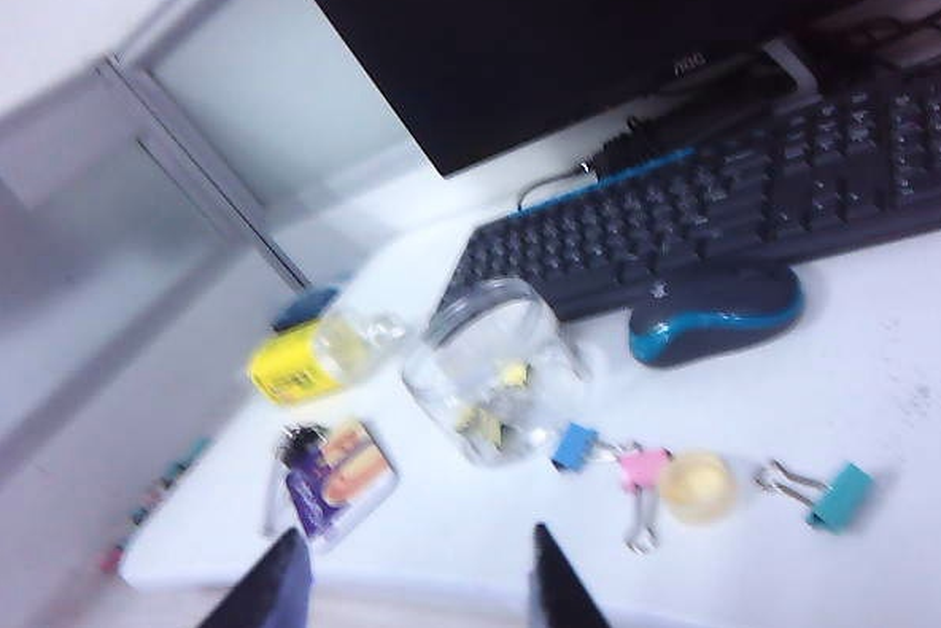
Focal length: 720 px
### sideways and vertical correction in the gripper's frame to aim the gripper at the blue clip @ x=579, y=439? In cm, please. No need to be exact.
In the gripper's own frame, pointing the fingers straight at the blue clip @ x=579, y=439 calls for a shift of 5 centimetres to the right and 21 centimetres down.

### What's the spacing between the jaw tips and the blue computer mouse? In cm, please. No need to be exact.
Approximately 31 centimetres.

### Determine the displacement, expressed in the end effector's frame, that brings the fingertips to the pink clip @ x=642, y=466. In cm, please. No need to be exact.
The TCP reaches the pink clip @ x=642, y=466 after a tool-frame translation of 8 centimetres to the right, 19 centimetres down and 18 centimetres forward.

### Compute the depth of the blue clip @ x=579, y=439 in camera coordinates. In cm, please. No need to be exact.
About 39 centimetres from the camera.

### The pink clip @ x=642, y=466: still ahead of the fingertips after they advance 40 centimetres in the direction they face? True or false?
False

